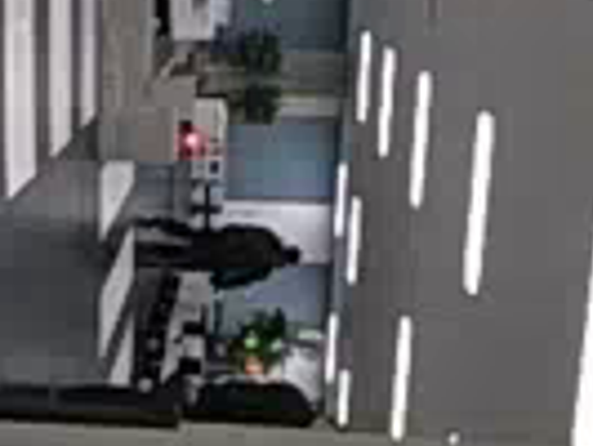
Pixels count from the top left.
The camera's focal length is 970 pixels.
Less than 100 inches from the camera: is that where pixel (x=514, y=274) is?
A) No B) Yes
A
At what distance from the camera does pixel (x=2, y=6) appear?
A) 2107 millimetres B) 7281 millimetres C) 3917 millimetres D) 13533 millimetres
C
